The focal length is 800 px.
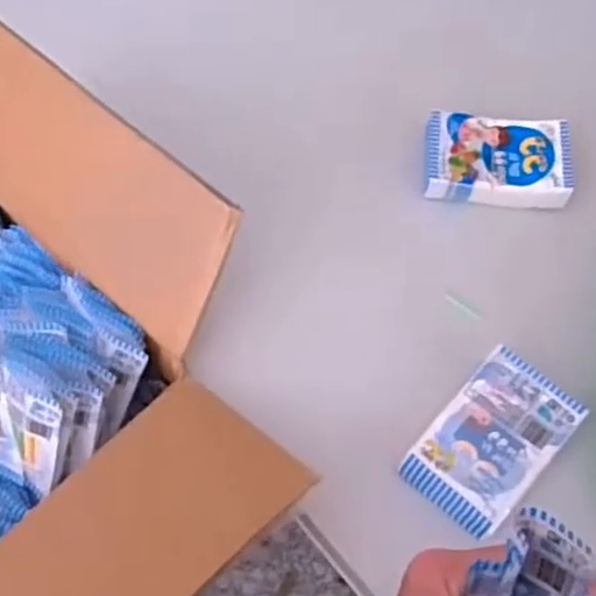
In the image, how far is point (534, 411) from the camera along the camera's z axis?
1.706 ft

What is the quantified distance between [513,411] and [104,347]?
275 millimetres

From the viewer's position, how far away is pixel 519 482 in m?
0.498

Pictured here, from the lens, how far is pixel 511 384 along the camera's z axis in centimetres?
52.5

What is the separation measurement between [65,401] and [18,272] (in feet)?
0.427

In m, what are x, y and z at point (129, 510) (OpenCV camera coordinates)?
(-0.100, 0.127, 0.473)

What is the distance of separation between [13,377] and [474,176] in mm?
358

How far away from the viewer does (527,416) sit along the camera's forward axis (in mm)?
519

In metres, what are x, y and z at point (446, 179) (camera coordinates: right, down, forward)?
(0.110, -0.088, 0.595)

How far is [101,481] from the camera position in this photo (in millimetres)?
492

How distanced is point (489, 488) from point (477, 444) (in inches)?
1.19

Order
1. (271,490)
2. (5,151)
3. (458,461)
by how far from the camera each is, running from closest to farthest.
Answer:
(271,490)
(458,461)
(5,151)

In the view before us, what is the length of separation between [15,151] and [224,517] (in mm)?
329

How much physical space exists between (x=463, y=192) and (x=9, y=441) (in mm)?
373

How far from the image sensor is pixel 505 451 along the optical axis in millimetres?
510

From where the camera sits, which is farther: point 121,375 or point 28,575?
point 121,375

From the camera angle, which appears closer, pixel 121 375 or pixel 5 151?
pixel 121 375

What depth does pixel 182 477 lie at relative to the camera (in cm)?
47.5

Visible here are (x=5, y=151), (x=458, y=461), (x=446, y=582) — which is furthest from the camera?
(x=5, y=151)

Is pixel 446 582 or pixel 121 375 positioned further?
pixel 121 375

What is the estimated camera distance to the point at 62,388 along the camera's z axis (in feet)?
1.704

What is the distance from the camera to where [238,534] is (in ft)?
1.449

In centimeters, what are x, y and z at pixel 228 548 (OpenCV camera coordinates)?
(-3.8, 13.8, 43.8)
